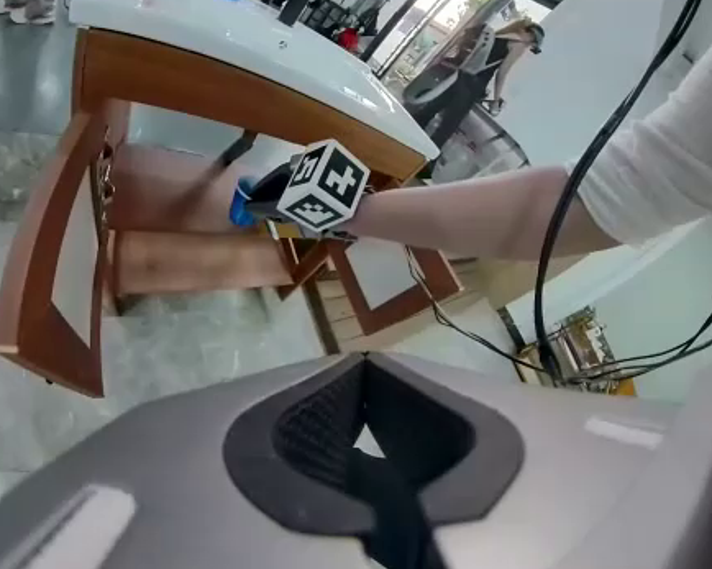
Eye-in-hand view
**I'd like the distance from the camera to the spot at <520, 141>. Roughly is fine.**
About 174cm.

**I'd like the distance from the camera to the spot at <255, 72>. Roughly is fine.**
About 20cm.

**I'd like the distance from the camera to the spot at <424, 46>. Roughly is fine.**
About 257cm.

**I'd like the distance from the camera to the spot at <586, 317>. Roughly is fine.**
About 169cm.

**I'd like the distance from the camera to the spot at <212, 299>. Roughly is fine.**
About 78cm.

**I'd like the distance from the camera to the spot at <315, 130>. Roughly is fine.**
About 30cm.

